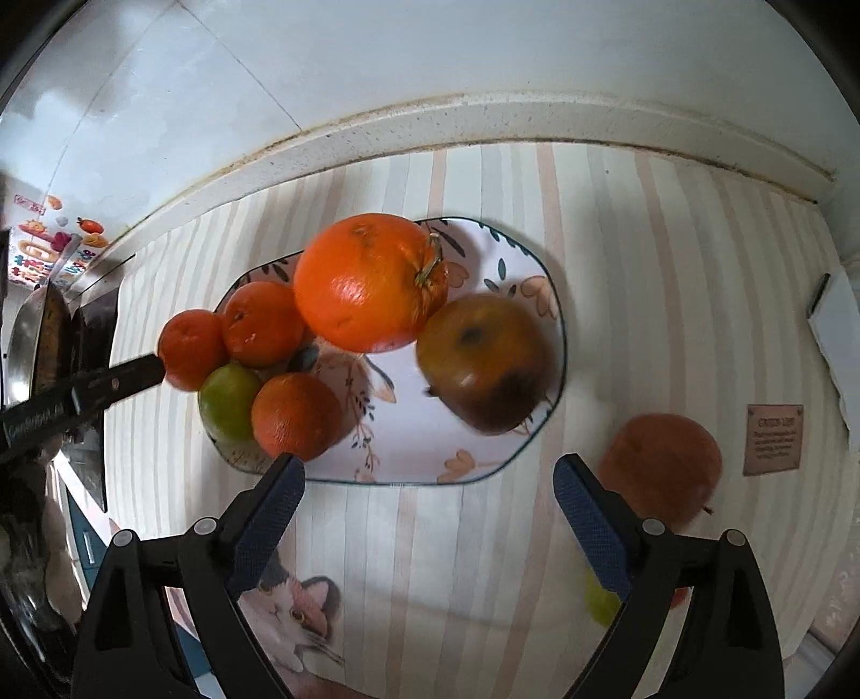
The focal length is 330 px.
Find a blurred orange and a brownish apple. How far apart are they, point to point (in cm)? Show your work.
Blurred orange: at (192, 349), depth: about 18.9 cm
Brownish apple: at (486, 364), depth: about 12.6 cm
Difference across the image: about 18.6 cm
Depth difference = 18.9 - 12.6 = 6.3 cm
Straight-line distance = sqrt(difference across the image^2 + depth difference^2) = sqrt(18.6^2 + 6.3^2) = 19.6 cm
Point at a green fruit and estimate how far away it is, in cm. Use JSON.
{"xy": [228, 400], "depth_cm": 18.1}
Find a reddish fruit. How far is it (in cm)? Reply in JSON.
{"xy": [660, 468], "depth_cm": 11.6}
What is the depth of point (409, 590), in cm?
18.8
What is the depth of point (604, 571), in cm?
6.7
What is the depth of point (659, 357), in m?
0.170
